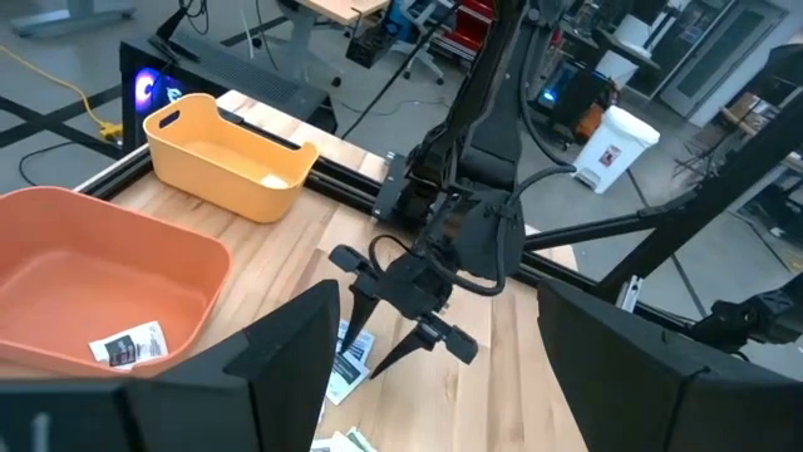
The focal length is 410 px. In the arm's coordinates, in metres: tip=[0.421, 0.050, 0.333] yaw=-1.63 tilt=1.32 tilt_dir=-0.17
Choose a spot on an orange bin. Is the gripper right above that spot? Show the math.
Orange bin: at (107, 270)
Where the gripper would land: below the image
Gap right in the image ≈ -0.222 m
Gap up in the image ≈ 0.238 m
Image right, in the arm's axes = (cos(yaw), sin(yaw)) = (cos(-1.63), sin(-1.63)) = (-0.059, -0.998)
Image up, in the arm's axes = (-sin(yaw), cos(yaw)) = (0.998, -0.059)
Move = gap right * image right + gap up * image up = -0.222 * (-0.059, -0.998) + 0.238 * (0.998, -0.059) = (0.251, 0.208) m
Target = tip + move = (0.421, 0.050) + (0.251, 0.208) = (0.672, 0.258) m
Length of the move = sqrt(0.251^2 + 0.208^2) = 0.326 m
Lined up (within 0.02 m)? 0.326 >= 0.02, so no
